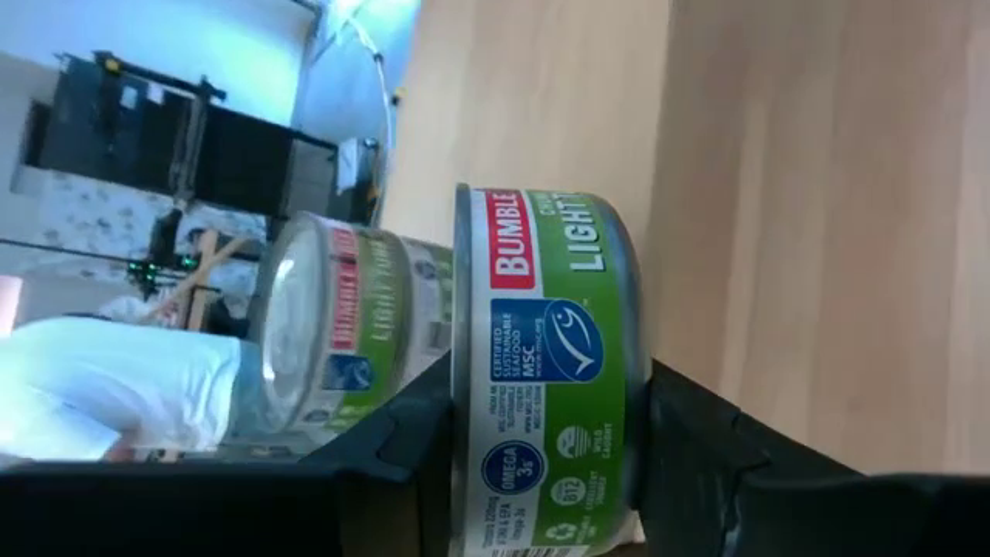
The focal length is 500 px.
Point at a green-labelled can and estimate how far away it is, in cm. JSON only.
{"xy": [540, 386], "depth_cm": 8.4}
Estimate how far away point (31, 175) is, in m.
3.032
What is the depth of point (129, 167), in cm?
285.4
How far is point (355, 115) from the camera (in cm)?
318.5
